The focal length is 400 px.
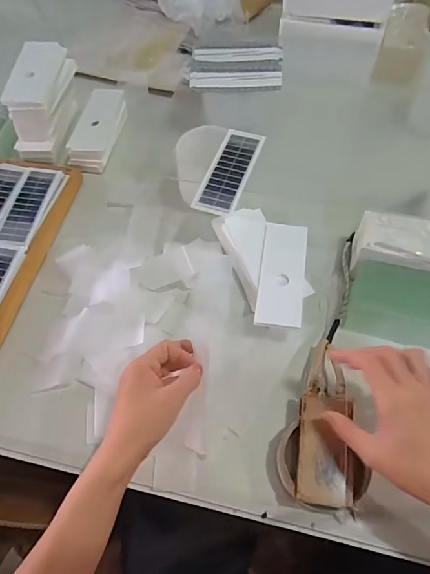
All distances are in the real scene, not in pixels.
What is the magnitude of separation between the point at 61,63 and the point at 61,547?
0.65 m

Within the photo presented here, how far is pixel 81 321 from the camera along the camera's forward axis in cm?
48.2

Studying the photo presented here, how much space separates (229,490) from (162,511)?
222 mm

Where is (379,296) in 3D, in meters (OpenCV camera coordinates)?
(0.199, 0.011, 0.483)

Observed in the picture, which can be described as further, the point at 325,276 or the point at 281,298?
the point at 325,276

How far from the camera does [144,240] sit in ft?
1.82

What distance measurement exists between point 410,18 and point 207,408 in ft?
2.39

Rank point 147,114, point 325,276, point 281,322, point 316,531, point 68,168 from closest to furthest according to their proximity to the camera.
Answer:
point 316,531, point 281,322, point 325,276, point 68,168, point 147,114

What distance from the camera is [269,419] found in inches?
17.26

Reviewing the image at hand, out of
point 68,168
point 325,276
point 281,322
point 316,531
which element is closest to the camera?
point 316,531

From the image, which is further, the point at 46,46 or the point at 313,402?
the point at 46,46

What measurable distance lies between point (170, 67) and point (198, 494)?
720mm

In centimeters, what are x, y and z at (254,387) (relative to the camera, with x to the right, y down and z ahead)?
(4.4, 11.3, 44.9)

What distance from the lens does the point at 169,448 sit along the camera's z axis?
423mm

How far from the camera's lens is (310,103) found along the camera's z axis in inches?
28.06

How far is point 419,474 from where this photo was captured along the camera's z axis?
31.3cm

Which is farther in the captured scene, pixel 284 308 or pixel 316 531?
pixel 284 308

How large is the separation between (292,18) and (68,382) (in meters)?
0.66

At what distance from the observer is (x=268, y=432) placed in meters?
0.43

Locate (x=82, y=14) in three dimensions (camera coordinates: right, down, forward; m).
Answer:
(-0.317, -0.650, 0.954)

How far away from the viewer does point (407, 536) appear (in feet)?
1.23

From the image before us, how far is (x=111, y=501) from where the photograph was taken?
344 mm

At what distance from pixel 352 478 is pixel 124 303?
30.9 centimetres
